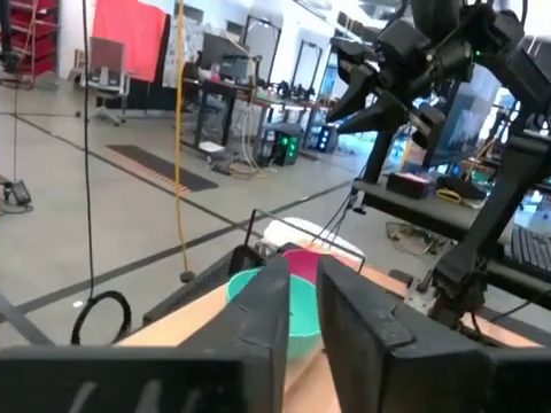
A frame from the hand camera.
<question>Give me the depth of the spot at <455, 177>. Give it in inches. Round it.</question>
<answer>roughly 50 inches</answer>
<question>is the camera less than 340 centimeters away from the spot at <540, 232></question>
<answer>yes</answer>
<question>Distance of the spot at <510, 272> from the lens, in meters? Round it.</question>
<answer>roughly 0.98 meters</answer>
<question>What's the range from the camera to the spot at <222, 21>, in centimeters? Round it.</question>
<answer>roughly 470 centimeters</answer>
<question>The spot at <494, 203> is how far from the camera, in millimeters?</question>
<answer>roughly 669 millimeters</answer>
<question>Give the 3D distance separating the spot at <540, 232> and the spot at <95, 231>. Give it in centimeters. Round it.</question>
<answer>roughly 233 centimeters</answer>
